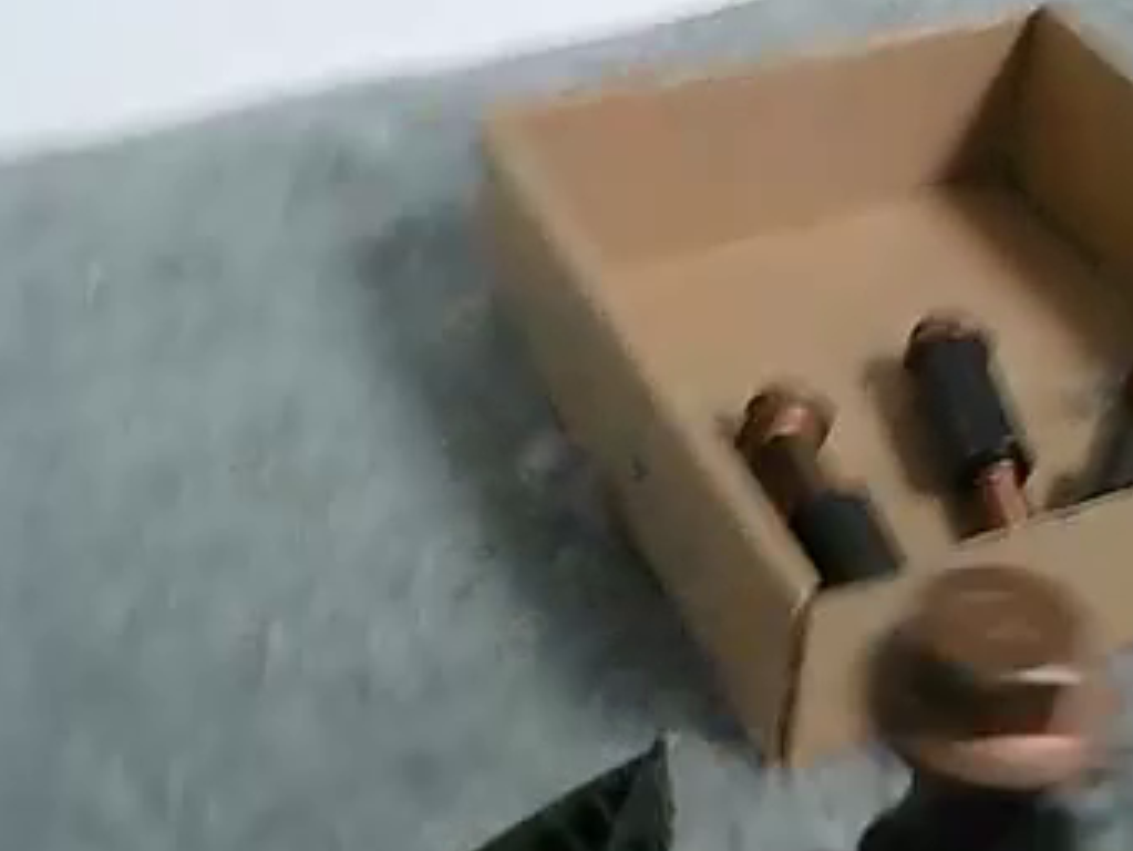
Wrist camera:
**Robot gripper fingers open to 4 cm: is the copper-coloured hex-head bolt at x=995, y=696 too wide to fit between them? (yes/no)**
no

**Right or left? Which way must the copper-coloured hex-head bolt be moved for it to appear horizontally centred in the photo?**
left

